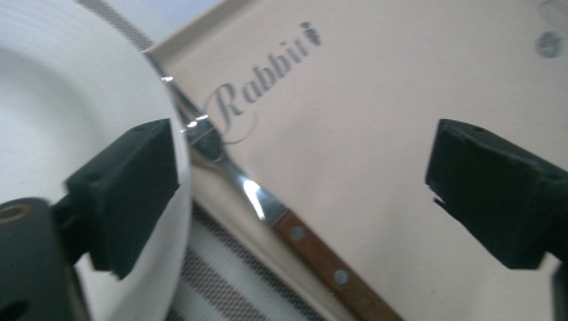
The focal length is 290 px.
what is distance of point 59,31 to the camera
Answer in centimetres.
I'd estimate 12.8 cm.
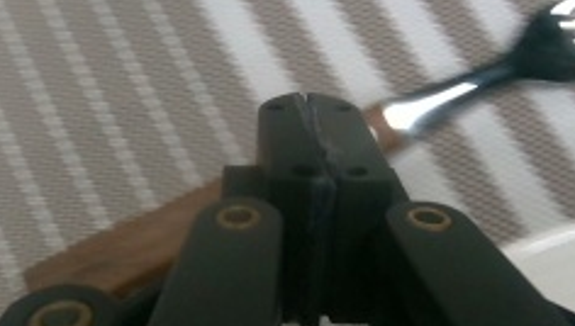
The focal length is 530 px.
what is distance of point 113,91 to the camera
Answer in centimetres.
I'd estimate 14.5 cm.
